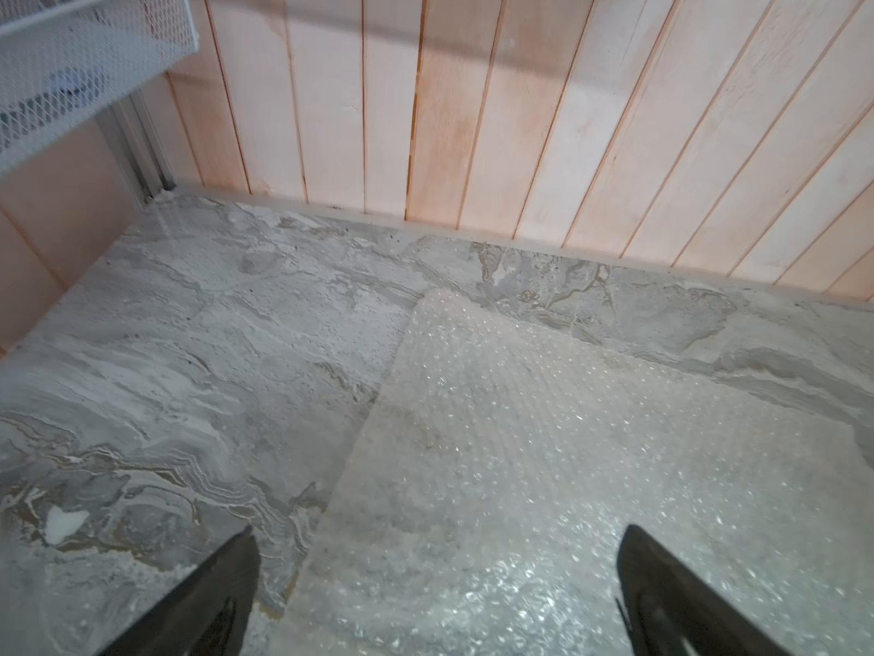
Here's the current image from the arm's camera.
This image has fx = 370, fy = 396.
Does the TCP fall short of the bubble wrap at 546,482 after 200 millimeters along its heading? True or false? False
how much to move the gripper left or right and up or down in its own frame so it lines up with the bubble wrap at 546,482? Right by 75 millimeters / down by 112 millimeters
